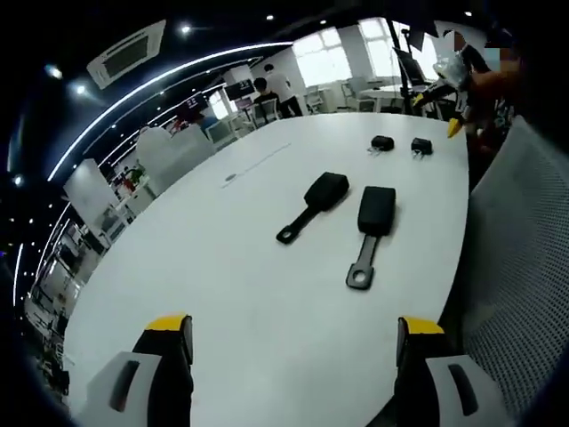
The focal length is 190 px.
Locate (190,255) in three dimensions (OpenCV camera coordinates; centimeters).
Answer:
(-21.1, 5.8, 34.0)

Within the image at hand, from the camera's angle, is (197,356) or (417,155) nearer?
(197,356)

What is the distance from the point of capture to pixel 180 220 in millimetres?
486

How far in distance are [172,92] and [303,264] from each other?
6.14 meters

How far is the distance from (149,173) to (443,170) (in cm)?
131.0

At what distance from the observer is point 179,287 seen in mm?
289

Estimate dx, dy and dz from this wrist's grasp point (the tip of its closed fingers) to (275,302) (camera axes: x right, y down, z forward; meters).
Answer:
(-0.027, 0.031, 0.098)

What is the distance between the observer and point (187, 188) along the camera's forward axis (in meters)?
0.68

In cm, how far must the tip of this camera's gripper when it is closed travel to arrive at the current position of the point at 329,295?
8.9

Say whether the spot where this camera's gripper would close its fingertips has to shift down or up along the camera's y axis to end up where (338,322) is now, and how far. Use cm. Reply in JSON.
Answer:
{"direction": "down", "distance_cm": 3.9}

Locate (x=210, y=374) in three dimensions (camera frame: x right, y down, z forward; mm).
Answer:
(-104, 182, 163)

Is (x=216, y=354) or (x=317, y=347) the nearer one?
(x=317, y=347)

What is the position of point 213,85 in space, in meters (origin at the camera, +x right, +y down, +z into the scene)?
(-2.309, -4.041, 3.919)

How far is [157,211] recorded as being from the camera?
66.5cm

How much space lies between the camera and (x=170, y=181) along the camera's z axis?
0.93 m

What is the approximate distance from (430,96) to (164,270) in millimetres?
741

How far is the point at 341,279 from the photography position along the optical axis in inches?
8.04

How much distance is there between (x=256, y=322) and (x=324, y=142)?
0.46 m

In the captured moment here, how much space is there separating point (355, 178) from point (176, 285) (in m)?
0.39

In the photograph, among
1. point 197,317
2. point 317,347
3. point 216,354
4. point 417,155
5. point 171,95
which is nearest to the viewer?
point 317,347

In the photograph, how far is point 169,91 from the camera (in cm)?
341.4

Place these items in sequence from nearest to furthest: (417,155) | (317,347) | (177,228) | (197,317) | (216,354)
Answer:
(317,347) → (216,354) → (197,317) → (417,155) → (177,228)

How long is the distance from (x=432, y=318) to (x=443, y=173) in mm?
257

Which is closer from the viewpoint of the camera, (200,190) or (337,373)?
(337,373)

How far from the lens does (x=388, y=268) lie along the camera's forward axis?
0.627 ft

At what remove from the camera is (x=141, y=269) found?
392 millimetres

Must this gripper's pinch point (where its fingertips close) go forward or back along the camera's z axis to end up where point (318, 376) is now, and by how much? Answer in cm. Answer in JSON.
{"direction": "forward", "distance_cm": 2.2}
